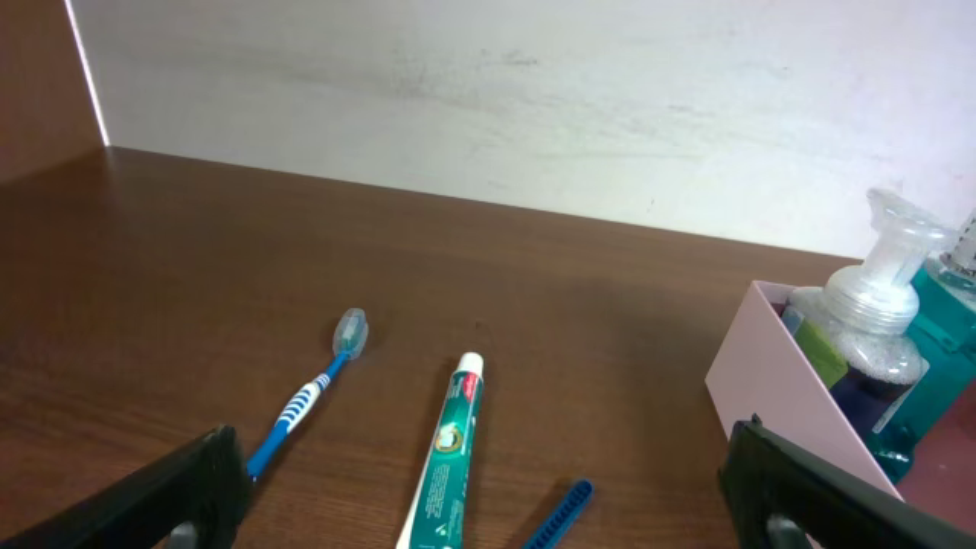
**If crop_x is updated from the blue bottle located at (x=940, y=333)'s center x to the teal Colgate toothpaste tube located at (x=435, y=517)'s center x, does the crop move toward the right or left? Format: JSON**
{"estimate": "left"}

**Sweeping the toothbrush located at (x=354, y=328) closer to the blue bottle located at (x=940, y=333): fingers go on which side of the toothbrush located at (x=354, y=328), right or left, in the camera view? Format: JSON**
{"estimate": "left"}

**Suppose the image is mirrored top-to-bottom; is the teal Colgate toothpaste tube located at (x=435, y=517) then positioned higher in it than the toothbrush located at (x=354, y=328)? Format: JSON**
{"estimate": "yes"}

